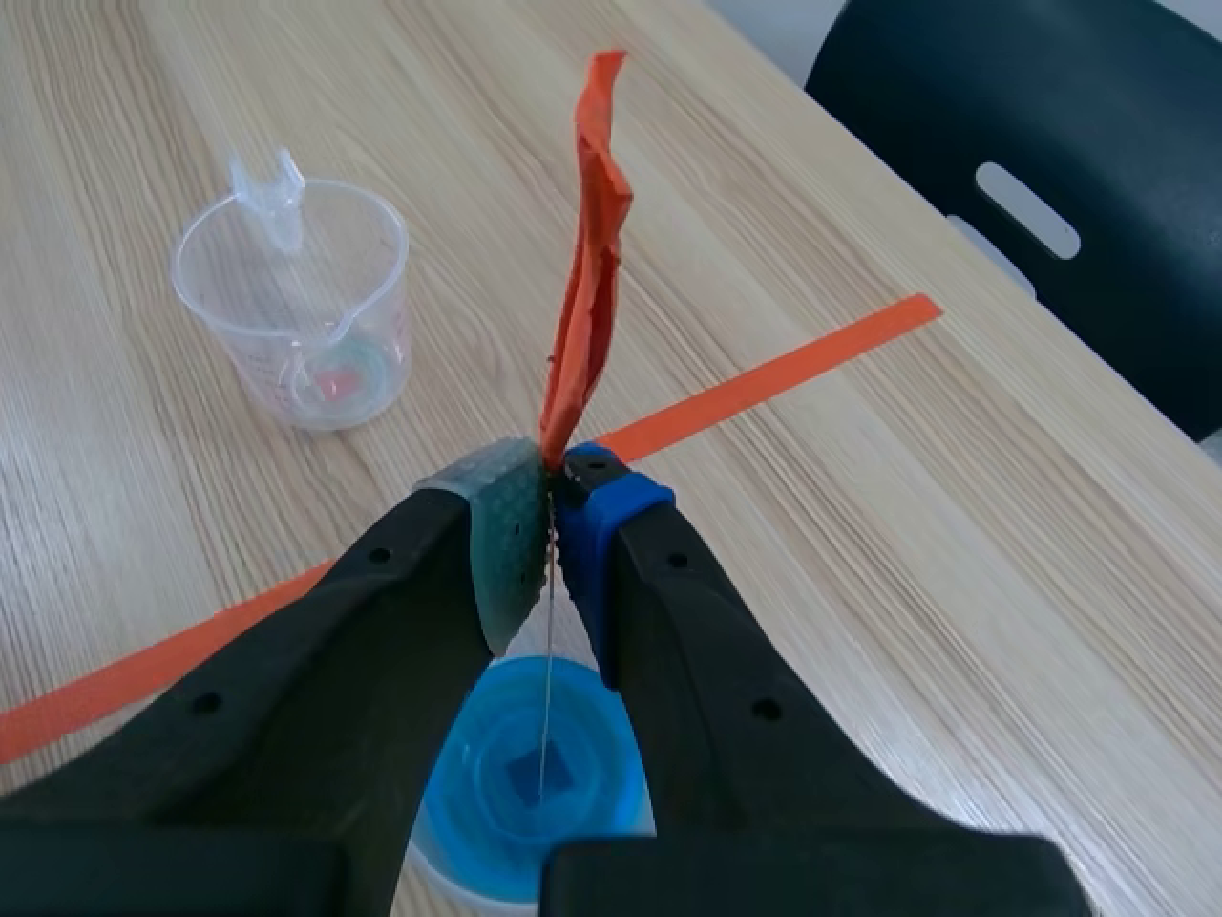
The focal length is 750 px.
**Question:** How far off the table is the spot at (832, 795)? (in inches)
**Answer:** 10.1

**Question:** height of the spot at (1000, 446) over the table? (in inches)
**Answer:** 0.0

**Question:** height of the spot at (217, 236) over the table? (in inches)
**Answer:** 3.1

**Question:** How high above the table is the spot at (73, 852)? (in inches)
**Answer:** 10.4

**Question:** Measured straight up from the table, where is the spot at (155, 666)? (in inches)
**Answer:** 0.0

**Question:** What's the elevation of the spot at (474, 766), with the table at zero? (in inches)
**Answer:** 0.6

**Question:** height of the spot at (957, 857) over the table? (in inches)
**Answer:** 10.6

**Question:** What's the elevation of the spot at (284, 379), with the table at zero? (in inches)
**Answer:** 2.1

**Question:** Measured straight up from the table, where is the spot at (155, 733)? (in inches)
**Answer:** 9.9

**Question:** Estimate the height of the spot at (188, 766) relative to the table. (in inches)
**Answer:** 10.0

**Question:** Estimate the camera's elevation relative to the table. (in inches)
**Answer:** 12.6

